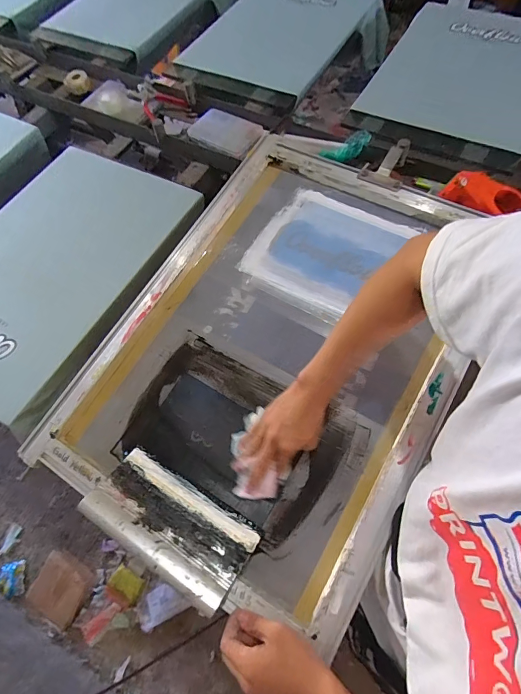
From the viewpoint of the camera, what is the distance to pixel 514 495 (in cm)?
24.7

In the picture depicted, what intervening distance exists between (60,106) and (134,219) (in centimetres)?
50.0

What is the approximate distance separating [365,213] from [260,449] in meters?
0.468

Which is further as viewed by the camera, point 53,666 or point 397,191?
point 53,666

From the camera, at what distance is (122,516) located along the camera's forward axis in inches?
19.88

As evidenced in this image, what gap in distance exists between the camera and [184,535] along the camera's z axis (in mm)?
500

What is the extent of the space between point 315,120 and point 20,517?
239.5cm

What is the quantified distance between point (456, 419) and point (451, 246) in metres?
0.168

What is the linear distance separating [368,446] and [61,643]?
1.344m

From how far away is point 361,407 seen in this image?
22.54 inches

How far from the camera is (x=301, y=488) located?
21.39 inches

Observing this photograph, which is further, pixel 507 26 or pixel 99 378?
pixel 507 26

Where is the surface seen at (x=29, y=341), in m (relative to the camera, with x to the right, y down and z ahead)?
(-0.446, -0.011, 0.714)

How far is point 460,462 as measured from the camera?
12.97 inches

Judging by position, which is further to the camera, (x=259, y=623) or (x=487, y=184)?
(x=487, y=184)

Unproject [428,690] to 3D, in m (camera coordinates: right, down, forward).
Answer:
(0.159, 0.326, 0.352)

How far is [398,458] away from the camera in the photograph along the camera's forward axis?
51.8 cm

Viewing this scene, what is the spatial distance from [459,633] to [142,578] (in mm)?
380

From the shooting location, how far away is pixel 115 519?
50.1 centimetres

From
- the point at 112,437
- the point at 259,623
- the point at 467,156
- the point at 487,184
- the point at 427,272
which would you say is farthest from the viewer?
the point at 467,156

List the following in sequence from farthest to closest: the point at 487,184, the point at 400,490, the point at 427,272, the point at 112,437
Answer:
the point at 487,184
the point at 112,437
the point at 400,490
the point at 427,272

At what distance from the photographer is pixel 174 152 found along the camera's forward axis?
90.6 centimetres

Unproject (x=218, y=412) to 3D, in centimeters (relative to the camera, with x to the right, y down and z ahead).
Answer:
(-6.7, 10.7, 60.1)
